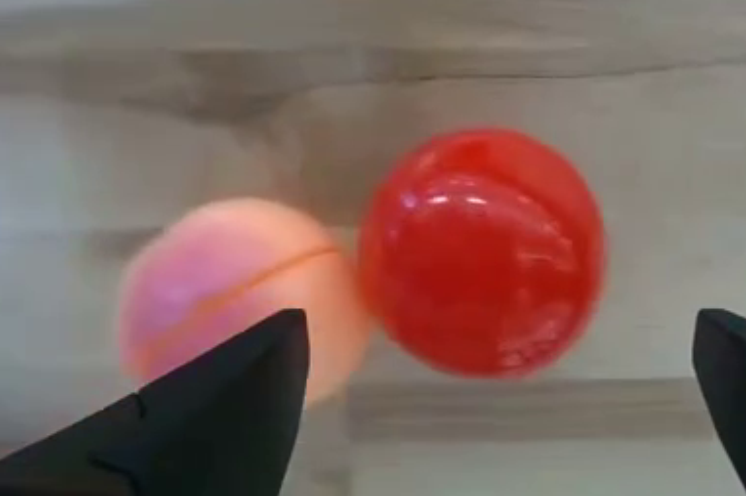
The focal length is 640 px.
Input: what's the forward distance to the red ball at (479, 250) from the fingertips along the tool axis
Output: About 1.9 cm, forward only.
